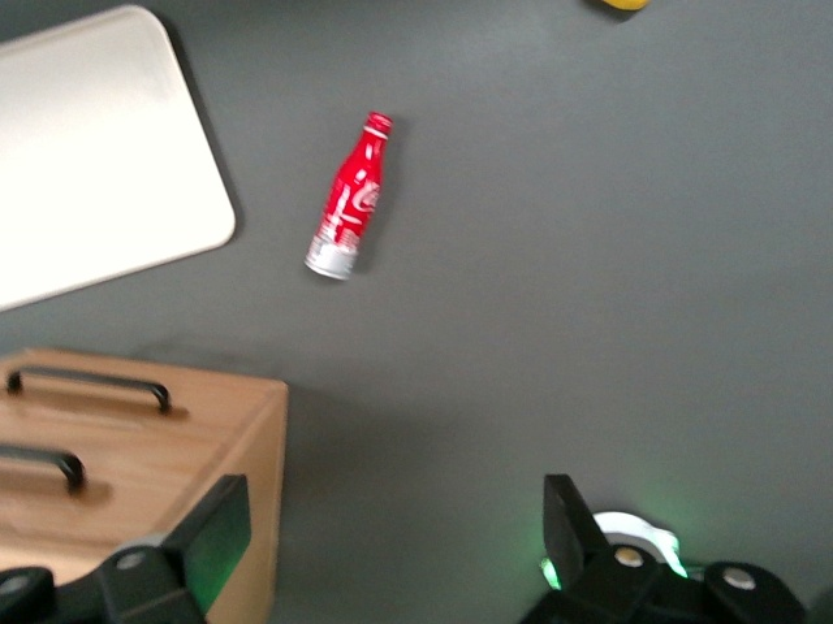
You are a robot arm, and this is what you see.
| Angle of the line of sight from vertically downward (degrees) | 14 |
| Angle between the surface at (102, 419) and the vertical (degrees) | 1 |
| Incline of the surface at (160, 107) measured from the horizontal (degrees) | 0 |
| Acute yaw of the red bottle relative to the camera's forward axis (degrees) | 20 |
